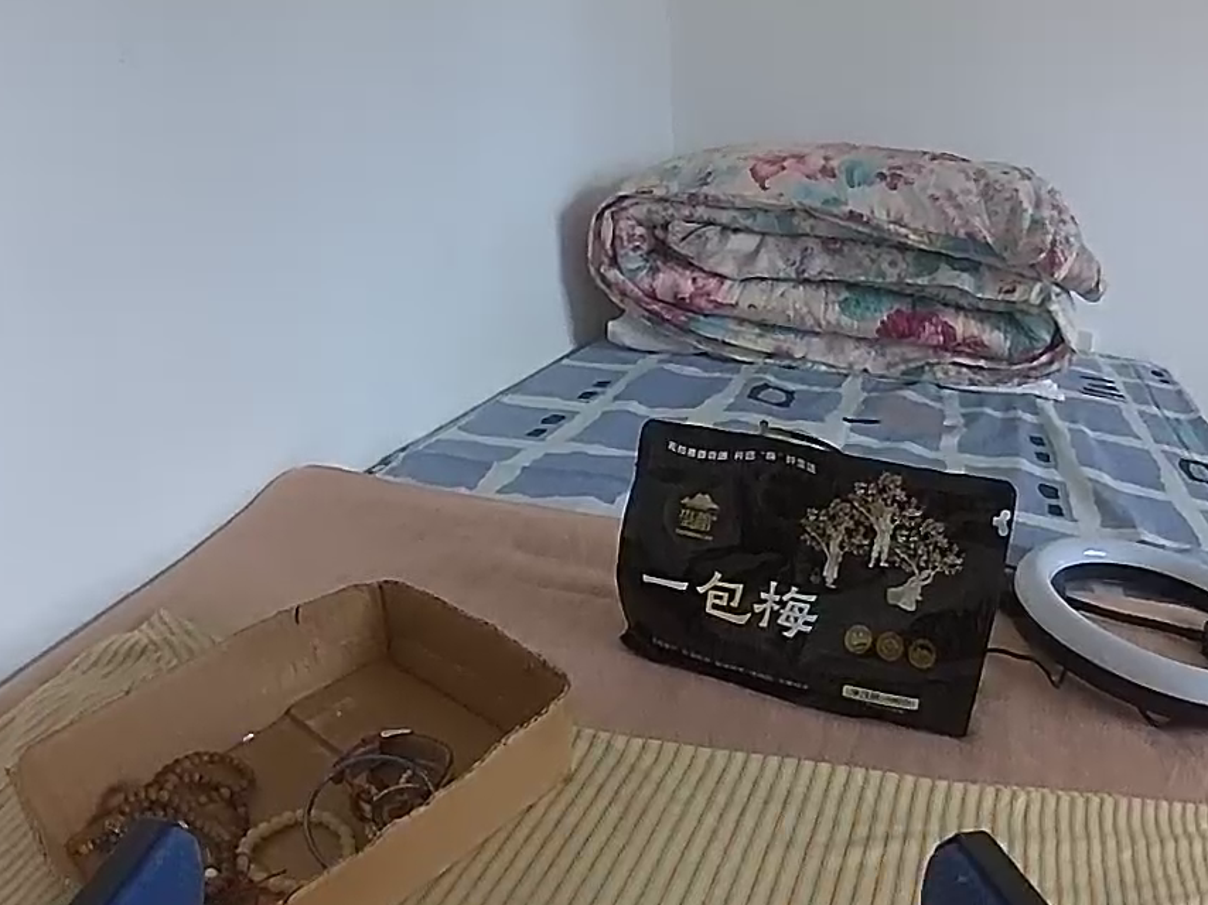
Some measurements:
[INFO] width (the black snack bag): 15.4cm.
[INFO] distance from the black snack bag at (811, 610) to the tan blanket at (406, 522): 37.8cm.
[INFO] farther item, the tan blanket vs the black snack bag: The tan blanket.
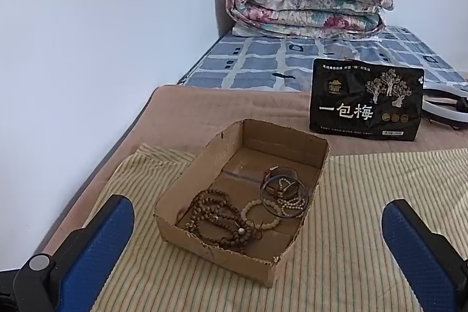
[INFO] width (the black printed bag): 15.1cm.
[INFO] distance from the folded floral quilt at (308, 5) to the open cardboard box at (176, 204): 110.8cm.
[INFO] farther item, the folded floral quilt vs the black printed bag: The folded floral quilt.
